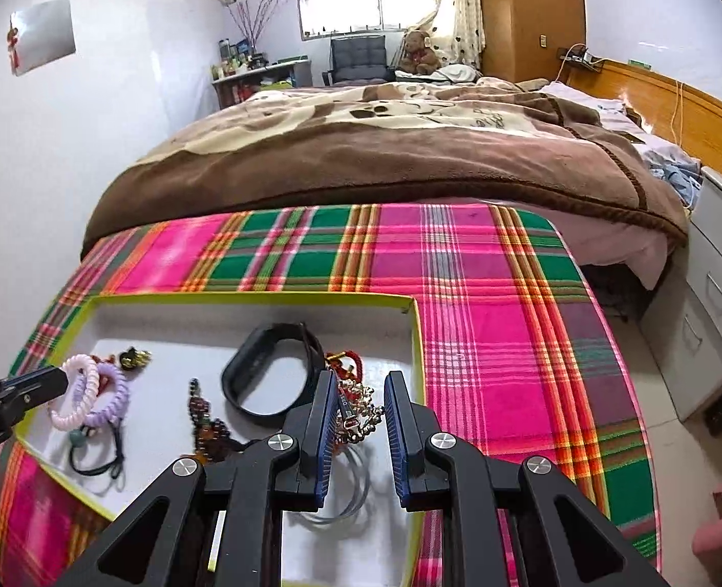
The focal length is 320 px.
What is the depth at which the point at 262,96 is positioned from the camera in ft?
4.56

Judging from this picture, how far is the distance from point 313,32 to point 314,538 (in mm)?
3077

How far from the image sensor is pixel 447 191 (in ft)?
1.83

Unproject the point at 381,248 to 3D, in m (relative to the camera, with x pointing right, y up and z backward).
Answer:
(0.017, 0.038, -0.263)

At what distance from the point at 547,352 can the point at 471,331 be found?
53mm

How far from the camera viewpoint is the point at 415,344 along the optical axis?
16.3cm

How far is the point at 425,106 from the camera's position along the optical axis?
2.840ft

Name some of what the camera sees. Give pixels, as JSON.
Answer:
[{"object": "purple coil tie", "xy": [118, 400]}, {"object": "black band", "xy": [267, 368]}, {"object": "small metal charm chain", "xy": [357, 417]}]

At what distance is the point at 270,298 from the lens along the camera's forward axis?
188 millimetres

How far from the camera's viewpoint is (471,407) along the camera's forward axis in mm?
156

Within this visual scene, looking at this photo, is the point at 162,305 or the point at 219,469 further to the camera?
the point at 162,305

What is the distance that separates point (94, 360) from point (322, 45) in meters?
2.92

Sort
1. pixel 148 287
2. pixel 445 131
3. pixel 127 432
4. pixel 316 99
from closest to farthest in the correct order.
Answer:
1. pixel 127 432
2. pixel 148 287
3. pixel 445 131
4. pixel 316 99

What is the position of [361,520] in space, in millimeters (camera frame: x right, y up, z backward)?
(1, -104, -117)

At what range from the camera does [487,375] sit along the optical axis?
0.554 feet

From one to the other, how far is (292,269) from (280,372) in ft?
0.33

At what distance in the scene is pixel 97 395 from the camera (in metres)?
0.17

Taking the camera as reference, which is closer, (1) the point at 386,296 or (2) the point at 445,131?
(1) the point at 386,296
